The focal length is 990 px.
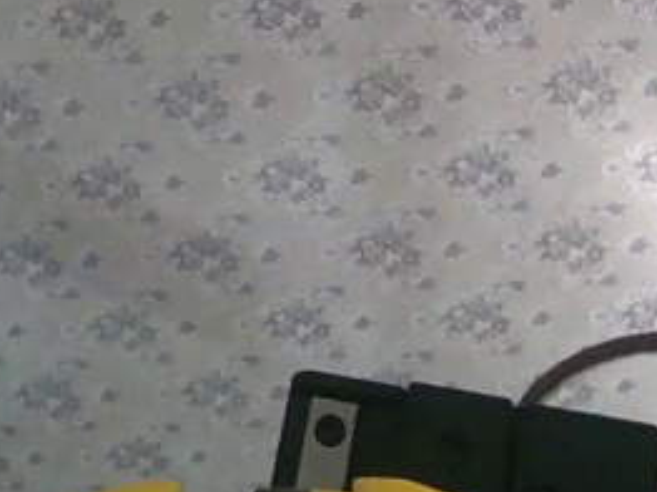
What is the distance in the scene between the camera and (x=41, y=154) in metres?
0.672

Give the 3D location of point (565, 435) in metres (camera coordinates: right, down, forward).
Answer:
(0.040, 0.032, 0.174)

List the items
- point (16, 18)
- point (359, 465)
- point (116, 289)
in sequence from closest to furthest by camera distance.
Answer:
point (359, 465) < point (16, 18) < point (116, 289)

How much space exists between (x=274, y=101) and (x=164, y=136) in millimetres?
80

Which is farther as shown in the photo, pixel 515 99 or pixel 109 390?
pixel 109 390

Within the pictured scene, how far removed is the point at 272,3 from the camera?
2.072ft

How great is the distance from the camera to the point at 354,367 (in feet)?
2.471

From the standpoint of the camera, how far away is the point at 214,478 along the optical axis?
0.795 meters

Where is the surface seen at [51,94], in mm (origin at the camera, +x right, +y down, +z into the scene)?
(-189, -103, 653)

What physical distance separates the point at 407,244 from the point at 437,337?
8.0 cm

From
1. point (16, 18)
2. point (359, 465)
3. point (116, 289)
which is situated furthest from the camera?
point (116, 289)

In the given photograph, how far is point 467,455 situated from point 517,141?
0.522m

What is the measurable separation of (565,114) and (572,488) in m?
0.528

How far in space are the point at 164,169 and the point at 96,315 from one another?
12.9 cm

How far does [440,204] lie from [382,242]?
49 millimetres

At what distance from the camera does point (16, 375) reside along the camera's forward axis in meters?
0.749

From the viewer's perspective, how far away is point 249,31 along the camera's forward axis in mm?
639

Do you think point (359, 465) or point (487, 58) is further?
point (487, 58)

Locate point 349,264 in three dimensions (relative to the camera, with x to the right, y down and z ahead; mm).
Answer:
(14, 12, 715)

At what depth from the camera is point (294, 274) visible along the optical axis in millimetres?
718

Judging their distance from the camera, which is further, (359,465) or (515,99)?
(515,99)

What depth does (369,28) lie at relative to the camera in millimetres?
640

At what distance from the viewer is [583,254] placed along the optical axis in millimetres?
715
